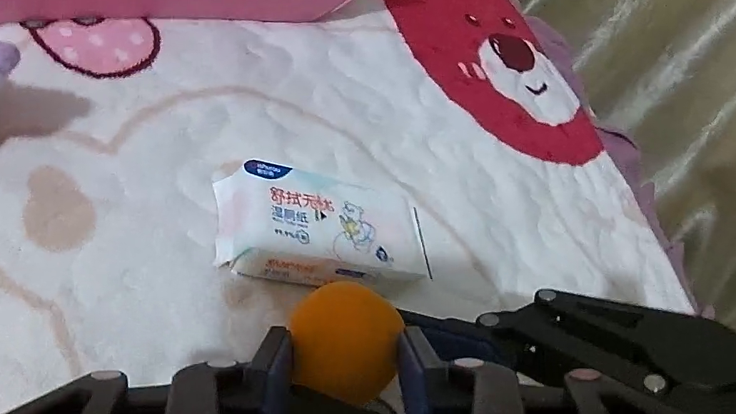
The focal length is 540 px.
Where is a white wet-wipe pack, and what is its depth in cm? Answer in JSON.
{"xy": [285, 225], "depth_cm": 19.8}
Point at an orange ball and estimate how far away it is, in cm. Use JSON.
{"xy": [345, 331], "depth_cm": 15.8}
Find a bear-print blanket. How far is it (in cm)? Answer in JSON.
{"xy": [51, 250], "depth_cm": 16.9}
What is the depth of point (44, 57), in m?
0.20
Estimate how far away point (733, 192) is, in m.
0.60
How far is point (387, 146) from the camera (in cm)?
27.7
